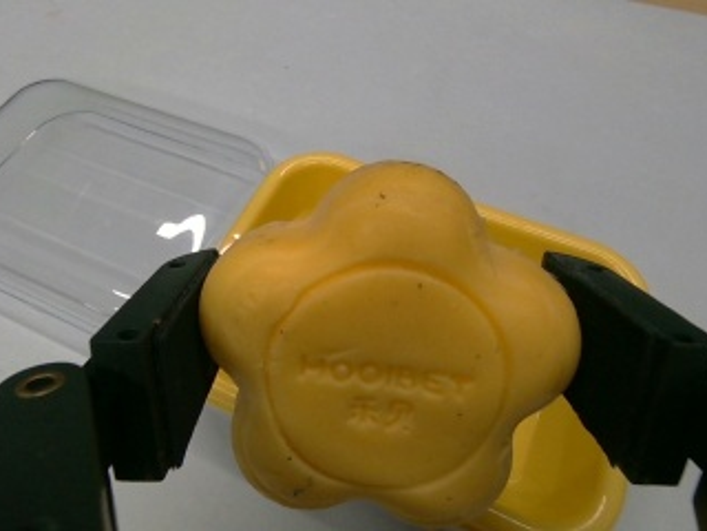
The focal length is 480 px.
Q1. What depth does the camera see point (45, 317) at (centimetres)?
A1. 17.8 centimetres.

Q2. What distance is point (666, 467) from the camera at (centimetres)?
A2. 7.0 centimetres.

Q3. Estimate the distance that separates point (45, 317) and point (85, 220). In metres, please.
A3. 0.045 metres.

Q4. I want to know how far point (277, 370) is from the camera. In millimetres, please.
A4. 68 millimetres.

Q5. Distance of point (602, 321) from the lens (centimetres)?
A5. 7.8 centimetres.

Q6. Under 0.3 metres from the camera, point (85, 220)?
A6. Yes.

